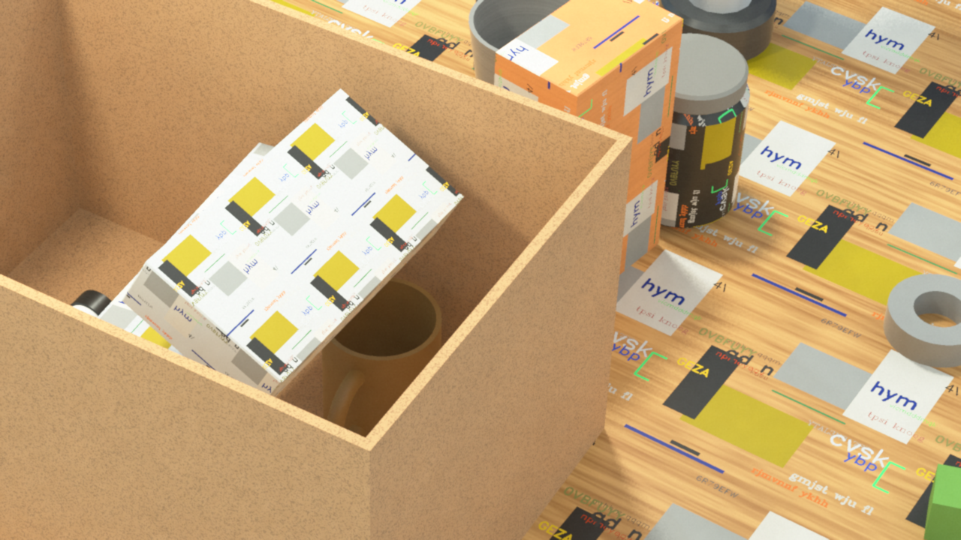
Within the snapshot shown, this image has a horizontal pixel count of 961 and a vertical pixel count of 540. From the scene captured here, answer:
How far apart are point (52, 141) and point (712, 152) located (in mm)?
406

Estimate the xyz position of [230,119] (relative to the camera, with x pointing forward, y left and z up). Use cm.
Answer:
(136.5, 14.6, 8.8)

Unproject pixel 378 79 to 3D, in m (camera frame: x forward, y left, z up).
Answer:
(1.281, 0.056, 0.105)

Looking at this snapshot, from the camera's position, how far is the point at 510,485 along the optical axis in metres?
1.250

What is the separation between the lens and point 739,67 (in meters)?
1.447

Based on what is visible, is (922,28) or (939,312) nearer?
(939,312)

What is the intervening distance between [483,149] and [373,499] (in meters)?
0.265

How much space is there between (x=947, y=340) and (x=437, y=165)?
13.28 inches

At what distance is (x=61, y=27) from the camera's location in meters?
1.394

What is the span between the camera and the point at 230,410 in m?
1.087

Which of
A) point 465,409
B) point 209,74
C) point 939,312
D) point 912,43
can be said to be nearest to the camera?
point 465,409

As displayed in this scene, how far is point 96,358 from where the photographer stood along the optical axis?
1118 mm

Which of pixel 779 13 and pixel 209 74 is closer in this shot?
pixel 209 74

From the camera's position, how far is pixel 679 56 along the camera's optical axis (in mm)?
1453

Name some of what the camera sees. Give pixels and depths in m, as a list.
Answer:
- box (293, 248): 1.187 m

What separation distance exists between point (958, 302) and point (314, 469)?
51.5 centimetres

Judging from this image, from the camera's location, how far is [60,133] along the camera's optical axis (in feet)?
4.719

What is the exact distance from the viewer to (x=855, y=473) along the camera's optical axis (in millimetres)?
1348
